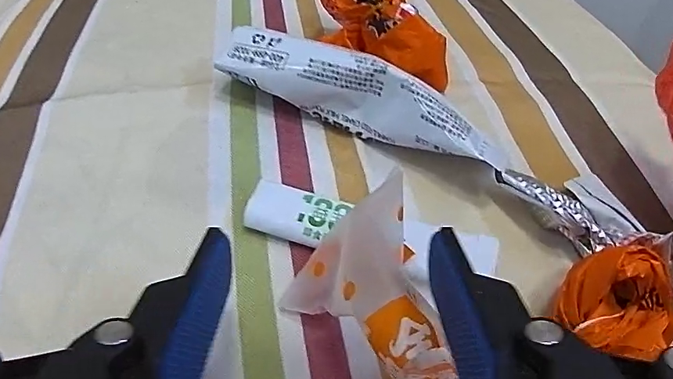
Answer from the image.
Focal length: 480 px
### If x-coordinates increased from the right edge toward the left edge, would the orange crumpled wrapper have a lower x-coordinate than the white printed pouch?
yes

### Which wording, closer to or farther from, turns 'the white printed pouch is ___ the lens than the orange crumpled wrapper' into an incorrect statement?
closer to

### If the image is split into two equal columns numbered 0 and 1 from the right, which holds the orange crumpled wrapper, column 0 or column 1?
column 0

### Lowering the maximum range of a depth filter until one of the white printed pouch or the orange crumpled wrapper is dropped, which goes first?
the white printed pouch

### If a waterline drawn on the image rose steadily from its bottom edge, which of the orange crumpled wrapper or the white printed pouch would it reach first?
the orange crumpled wrapper

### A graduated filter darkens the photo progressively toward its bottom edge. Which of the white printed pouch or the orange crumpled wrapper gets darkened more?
the orange crumpled wrapper

